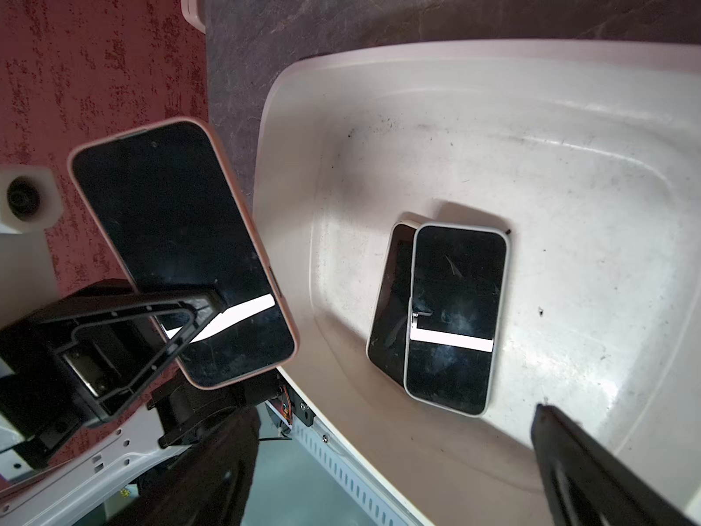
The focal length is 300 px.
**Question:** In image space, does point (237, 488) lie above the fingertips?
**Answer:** no

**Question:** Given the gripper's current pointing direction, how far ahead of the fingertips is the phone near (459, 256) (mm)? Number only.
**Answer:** 148

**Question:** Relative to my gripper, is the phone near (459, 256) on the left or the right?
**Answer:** right

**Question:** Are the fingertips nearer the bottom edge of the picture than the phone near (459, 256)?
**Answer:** yes

